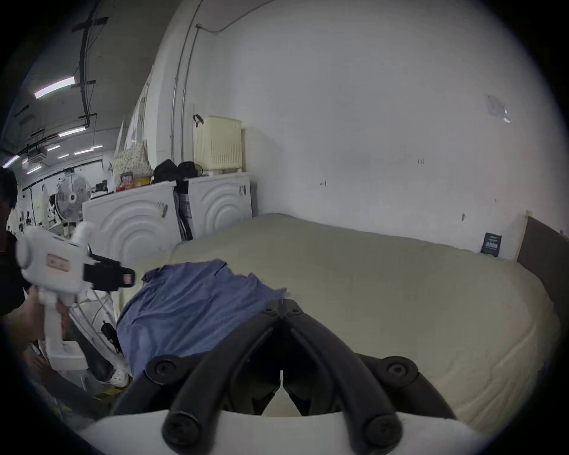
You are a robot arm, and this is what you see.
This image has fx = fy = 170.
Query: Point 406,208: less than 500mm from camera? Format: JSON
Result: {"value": false}
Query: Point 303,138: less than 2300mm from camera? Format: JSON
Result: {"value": true}
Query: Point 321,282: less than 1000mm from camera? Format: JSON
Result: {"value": true}
